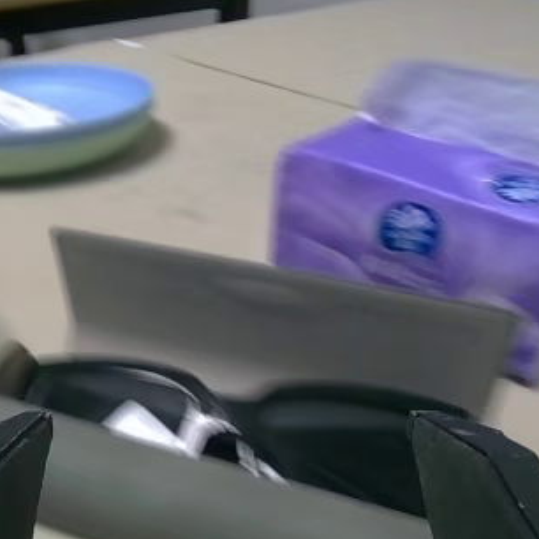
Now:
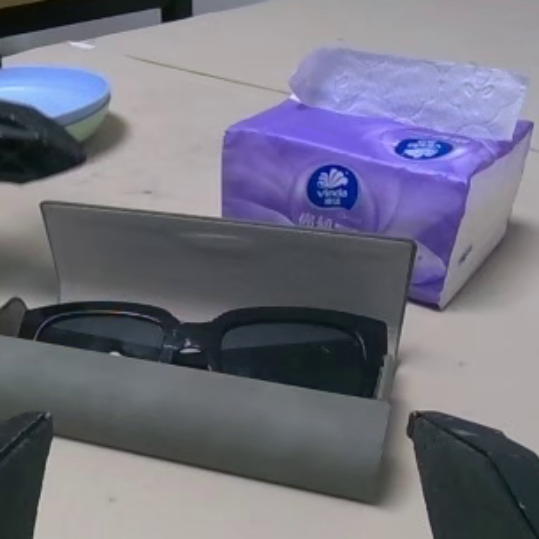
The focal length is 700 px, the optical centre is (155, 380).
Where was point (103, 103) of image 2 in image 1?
[143, 107]
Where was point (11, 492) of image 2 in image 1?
on the gripper
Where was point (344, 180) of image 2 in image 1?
[423, 221]
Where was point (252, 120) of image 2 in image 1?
[314, 141]
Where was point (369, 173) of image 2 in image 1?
[456, 215]
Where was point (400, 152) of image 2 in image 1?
[498, 192]
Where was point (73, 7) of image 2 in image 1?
[126, 5]
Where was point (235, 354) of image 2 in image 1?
[277, 438]
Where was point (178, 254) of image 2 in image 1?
[216, 302]
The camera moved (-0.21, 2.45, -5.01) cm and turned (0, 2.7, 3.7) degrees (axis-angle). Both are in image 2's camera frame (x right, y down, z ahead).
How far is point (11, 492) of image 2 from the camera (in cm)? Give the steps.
Same point in image 1: it moves with the camera, so can't triangulate
Depth by eye ≈ 10.5 cm
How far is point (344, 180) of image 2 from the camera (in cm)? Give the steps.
Same point in image 1: (423, 221)
Lens distortion: small
Without the rotation = (423, 221) rotated by (0, -2.7, -3.7) degrees = (375, 208)
Shift in x = 375 - 344 = 31 px
Pixels from centre = 375 - 155 = 220 px
Depth = (focal length · move right - pixels from centre · move ahead) / shift = (700 · (-0.21) - 220 · (-5.01)) / 31 = (-147 - (-1102.2)) / 31 = 955.2 / 31 = 30.8 cm
